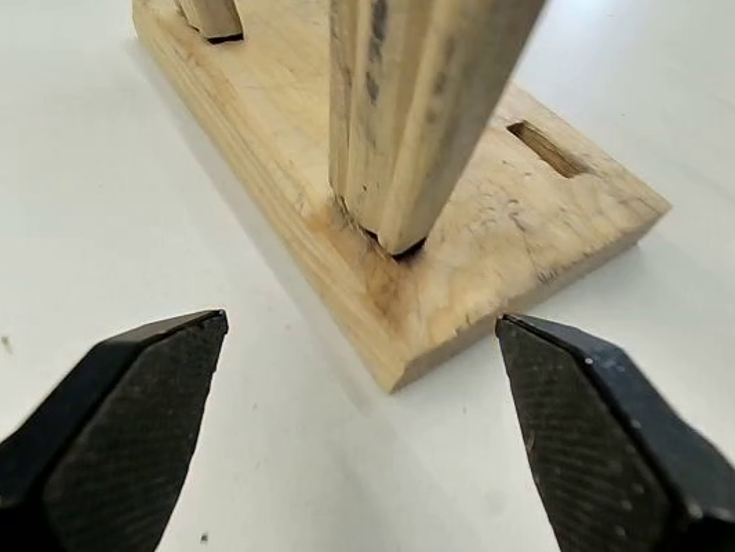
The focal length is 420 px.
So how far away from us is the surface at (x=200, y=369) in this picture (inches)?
Depth: 3.5in.

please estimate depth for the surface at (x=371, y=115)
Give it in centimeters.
It's 10.1cm away.

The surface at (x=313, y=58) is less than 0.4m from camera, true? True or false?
True.

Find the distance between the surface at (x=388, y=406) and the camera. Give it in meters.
The surface at (x=388, y=406) sits about 0.135m away.

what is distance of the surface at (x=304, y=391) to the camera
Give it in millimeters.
Estimated at 135mm.

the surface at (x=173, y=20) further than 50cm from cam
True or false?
False.

